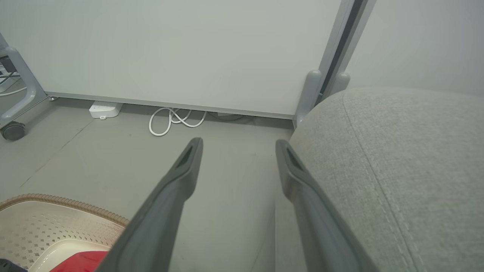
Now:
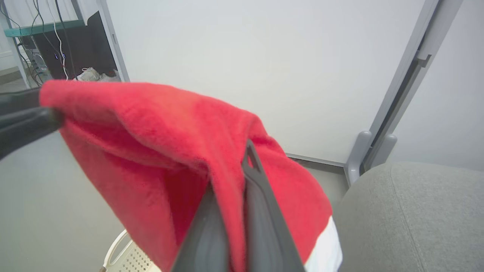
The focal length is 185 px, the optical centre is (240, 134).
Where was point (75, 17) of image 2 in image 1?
out of view
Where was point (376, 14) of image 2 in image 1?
out of view
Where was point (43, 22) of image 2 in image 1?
out of view
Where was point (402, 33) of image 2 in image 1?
out of view
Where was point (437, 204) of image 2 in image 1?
[419, 132]
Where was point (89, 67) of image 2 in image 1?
out of view
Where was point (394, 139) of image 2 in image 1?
[347, 78]
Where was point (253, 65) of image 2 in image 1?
out of view
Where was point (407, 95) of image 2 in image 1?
[362, 14]
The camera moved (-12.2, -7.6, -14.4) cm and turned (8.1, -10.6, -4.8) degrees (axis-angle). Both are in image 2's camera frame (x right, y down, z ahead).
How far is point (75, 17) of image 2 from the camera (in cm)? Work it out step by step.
In image 1: out of view, so can't triangulate
Depth ≈ 151.2 cm
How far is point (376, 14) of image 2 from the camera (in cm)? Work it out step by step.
In image 1: out of view, so can't triangulate
Depth ≈ 44.9 cm
